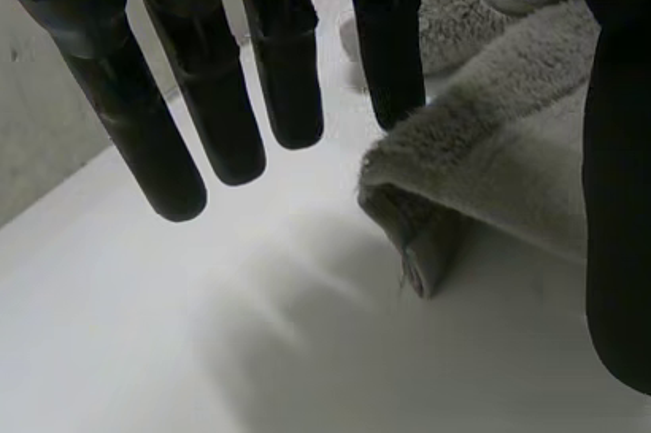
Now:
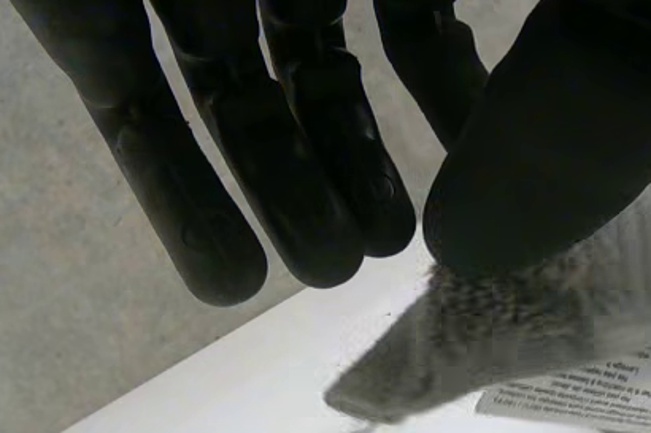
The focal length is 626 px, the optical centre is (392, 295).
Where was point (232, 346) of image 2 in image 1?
[99, 169]
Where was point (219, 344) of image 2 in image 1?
[85, 171]
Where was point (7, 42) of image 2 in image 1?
out of view
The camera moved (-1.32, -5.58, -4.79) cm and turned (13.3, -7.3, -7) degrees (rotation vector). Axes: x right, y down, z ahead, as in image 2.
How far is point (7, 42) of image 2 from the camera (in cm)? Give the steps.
Same point in image 1: out of view, so can't triangulate
Depth by eye ≈ 54.0 cm
